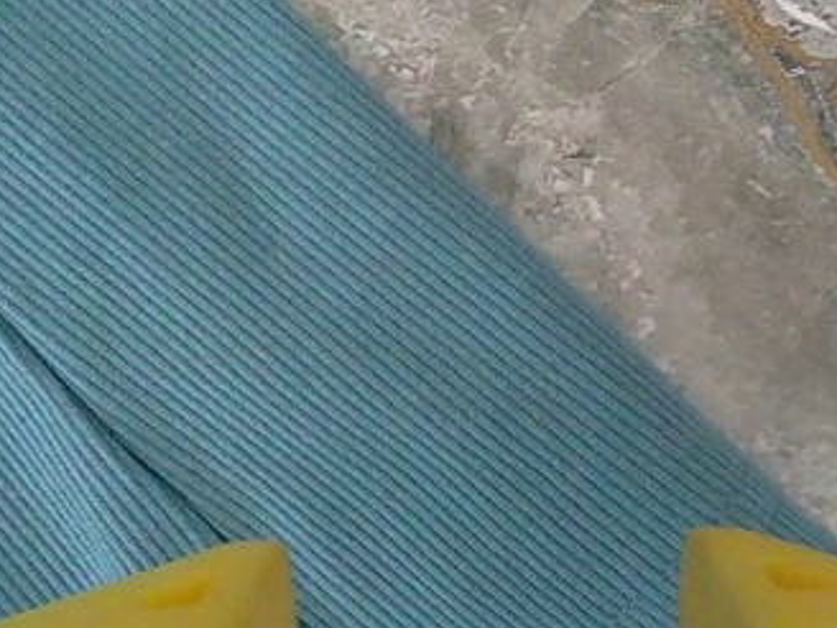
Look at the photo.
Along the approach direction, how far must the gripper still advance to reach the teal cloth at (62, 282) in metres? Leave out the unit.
0.051
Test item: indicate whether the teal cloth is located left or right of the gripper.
left
